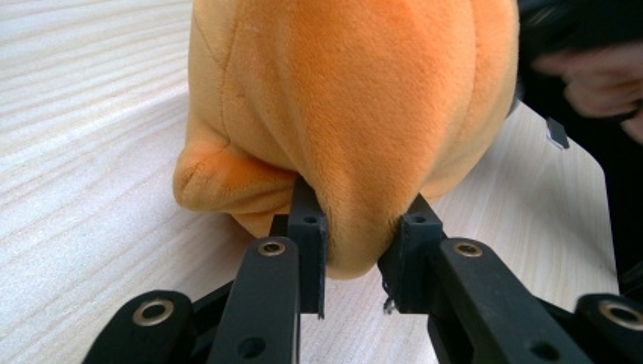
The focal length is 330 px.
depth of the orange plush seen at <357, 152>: 3.0 inches
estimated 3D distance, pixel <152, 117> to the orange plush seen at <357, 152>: 4.9 inches
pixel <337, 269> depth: 3.6 inches
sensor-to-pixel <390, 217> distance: 3.2 inches
